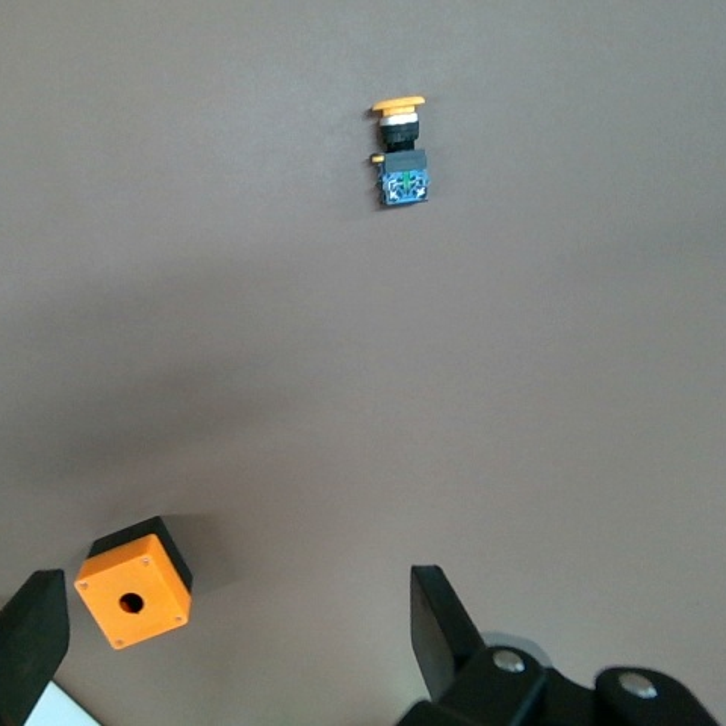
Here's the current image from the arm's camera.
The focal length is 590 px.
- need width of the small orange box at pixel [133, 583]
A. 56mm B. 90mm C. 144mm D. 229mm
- B
